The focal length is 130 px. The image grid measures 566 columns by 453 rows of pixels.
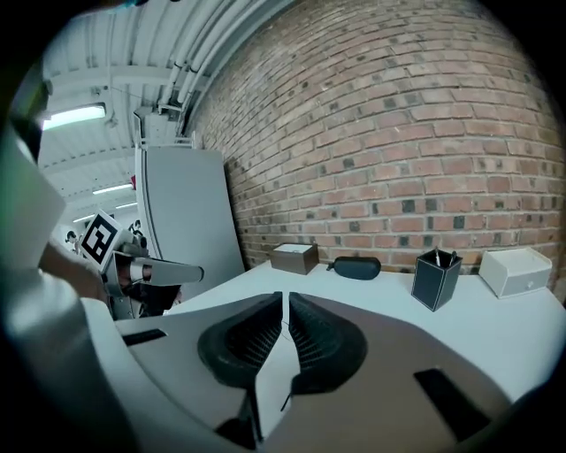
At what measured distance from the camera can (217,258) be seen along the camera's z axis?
0.797m

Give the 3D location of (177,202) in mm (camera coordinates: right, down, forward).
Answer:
(-603, -140, 614)

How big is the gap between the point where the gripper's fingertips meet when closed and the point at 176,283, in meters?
0.145

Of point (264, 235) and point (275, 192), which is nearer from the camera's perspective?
point (275, 192)

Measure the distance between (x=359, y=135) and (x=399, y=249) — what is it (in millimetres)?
422

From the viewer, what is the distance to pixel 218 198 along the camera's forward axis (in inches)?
31.98

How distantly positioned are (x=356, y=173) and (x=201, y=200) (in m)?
0.823

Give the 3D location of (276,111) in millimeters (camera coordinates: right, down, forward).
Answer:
(-49, -592, 551)

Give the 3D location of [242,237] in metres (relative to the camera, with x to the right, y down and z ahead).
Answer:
(-0.333, 0.080, 0.998)

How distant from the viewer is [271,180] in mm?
680

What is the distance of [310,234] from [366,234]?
24.2 cm

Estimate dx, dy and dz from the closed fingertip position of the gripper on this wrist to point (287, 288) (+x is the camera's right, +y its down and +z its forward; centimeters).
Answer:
(1.4, 16.9, 34.8)

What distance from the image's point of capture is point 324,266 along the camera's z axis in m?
0.562

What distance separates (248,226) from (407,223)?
2.878ft

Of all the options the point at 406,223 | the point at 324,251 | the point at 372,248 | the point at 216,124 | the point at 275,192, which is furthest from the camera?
the point at 216,124

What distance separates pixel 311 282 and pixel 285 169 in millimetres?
514

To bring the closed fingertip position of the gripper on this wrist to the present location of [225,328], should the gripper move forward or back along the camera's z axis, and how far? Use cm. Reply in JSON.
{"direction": "back", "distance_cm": 5.4}

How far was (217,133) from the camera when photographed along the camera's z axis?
0.942 metres

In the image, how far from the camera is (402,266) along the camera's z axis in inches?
15.01

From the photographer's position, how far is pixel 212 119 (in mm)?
954

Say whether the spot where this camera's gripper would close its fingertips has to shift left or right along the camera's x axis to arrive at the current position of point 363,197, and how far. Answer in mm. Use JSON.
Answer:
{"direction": "right", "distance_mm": 282}

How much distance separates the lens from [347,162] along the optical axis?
0.435 meters

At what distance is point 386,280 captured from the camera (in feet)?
1.202

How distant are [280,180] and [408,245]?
1.986ft

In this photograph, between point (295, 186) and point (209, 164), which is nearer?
point (295, 186)

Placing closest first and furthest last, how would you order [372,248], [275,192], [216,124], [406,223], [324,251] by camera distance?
1. [406,223]
2. [372,248]
3. [324,251]
4. [275,192]
5. [216,124]

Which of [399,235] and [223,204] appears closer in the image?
[399,235]
